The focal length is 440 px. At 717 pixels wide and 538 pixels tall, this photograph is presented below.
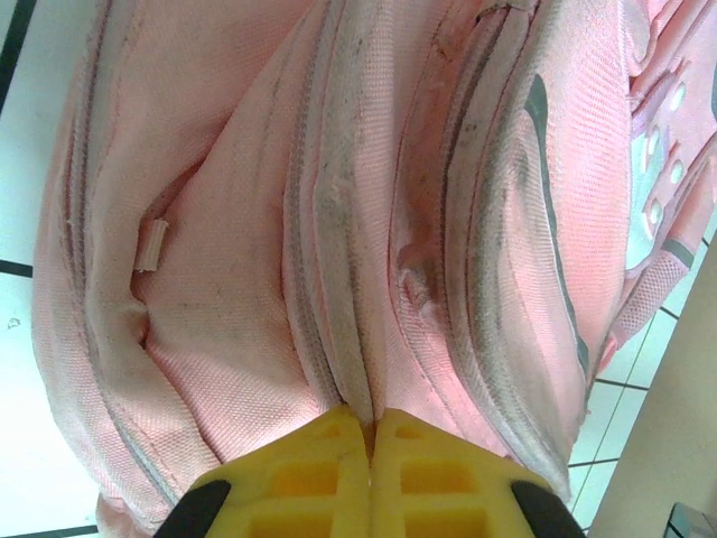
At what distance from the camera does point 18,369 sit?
148mm

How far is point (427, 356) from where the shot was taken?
11.4cm

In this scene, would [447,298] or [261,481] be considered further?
[447,298]

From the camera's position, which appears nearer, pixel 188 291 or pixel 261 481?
pixel 261 481

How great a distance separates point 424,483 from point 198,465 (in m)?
0.061

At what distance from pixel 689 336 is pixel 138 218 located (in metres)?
0.710

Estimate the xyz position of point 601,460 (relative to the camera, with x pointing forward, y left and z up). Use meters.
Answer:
(0.541, -0.302, -0.232)

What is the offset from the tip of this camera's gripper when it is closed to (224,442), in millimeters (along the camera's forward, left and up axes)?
(11, 33, -6)

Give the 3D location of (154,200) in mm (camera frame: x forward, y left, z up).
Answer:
(109, 50, 18)

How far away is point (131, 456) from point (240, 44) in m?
0.107

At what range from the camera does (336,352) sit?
0.290 feet

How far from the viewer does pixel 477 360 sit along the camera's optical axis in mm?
107

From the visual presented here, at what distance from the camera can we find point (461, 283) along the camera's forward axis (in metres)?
0.105

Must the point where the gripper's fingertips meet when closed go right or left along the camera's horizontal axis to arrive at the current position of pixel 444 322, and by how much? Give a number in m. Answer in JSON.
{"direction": "right", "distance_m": 0.020}

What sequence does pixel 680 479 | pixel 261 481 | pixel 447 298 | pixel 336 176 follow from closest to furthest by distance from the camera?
1. pixel 261 481
2. pixel 336 176
3. pixel 447 298
4. pixel 680 479

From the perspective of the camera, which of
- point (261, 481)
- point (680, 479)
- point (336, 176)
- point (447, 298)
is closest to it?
point (261, 481)

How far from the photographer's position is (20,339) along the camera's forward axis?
146 millimetres

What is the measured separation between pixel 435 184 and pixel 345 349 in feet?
0.153

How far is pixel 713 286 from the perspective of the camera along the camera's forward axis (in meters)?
0.588

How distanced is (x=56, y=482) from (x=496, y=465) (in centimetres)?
17.4

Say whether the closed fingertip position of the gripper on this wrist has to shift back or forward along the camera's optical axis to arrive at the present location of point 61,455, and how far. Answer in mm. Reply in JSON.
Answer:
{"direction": "forward", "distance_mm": 70}

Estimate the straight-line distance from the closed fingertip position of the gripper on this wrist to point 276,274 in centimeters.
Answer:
4.0

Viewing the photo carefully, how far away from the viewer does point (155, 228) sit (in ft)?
0.360

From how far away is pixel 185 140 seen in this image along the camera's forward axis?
11.1 cm

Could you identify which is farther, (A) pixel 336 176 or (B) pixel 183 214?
(B) pixel 183 214

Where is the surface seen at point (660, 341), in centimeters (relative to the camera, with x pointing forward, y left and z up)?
(55.4, -38.4, -8.8)

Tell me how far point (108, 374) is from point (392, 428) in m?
0.069
